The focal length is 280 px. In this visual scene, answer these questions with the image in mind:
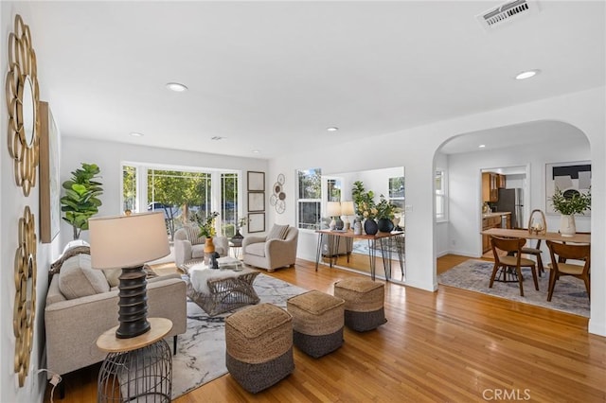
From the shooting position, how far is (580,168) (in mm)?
5055

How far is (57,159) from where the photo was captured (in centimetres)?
305

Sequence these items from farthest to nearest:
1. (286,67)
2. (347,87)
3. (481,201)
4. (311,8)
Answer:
(481,201) → (347,87) → (286,67) → (311,8)

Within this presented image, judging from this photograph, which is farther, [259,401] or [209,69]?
[209,69]

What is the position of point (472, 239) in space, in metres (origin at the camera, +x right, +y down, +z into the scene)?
(3.79, 0.86, 6.21)

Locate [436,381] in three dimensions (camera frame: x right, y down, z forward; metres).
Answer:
(0.99, 1.33, 2.05)

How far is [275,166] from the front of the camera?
6965 mm

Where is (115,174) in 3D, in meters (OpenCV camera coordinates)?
(-3.37, -0.49, 5.01)

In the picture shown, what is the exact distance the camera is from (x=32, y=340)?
56.2 inches

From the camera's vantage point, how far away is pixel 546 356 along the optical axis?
7.77ft

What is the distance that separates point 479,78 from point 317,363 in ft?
9.35

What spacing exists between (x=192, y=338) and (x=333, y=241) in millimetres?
3657

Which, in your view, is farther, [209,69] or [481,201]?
[481,201]

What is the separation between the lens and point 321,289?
4.17 m

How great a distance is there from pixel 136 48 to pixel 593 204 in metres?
4.26

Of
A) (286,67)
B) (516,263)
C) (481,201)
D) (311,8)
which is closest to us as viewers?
(311,8)

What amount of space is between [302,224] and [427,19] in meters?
5.00

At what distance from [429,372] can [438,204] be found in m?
5.06

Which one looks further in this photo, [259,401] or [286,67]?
[286,67]

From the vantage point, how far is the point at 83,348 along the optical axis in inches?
77.3

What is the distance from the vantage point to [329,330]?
2432 mm

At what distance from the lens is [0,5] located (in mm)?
944

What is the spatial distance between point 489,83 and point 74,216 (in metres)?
5.42
